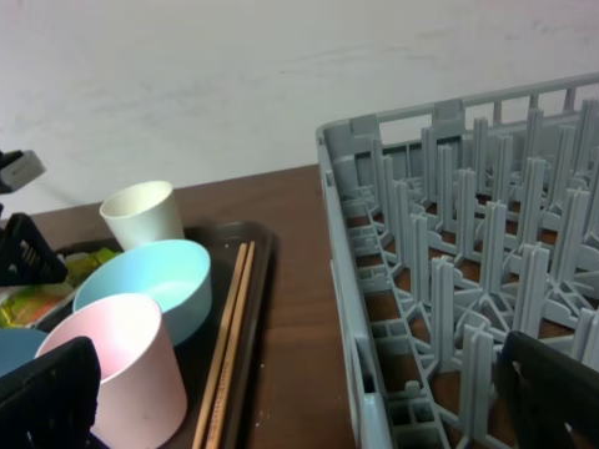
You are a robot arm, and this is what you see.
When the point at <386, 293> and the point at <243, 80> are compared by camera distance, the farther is the point at <243, 80>.
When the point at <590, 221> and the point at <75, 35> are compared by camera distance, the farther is the point at <75, 35>.
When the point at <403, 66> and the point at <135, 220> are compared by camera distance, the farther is the point at <403, 66>.
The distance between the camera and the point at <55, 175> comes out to 0.62 metres.
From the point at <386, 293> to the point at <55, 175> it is 0.55 metres.
